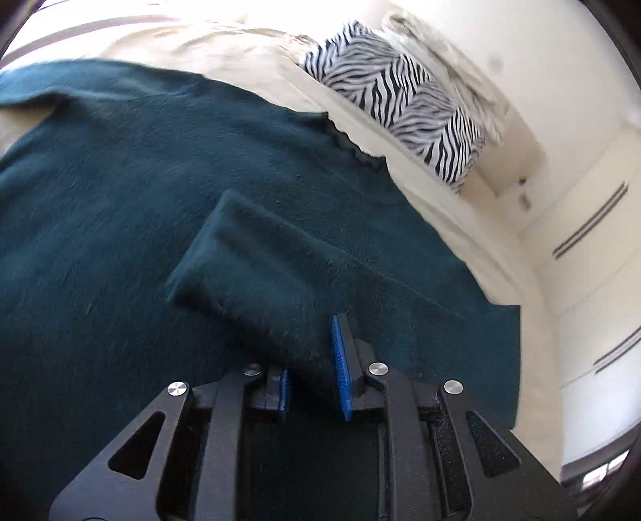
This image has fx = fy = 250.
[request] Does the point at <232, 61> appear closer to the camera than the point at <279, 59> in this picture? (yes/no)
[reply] yes
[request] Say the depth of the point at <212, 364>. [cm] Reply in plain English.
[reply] Close to 9.6 cm.
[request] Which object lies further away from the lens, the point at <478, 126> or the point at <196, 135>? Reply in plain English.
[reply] Looks like the point at <478, 126>.
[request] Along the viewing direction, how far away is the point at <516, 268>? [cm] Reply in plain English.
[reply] 55.1 cm.
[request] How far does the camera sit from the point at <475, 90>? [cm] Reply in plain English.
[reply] It's roughly 51.7 cm from the lens.
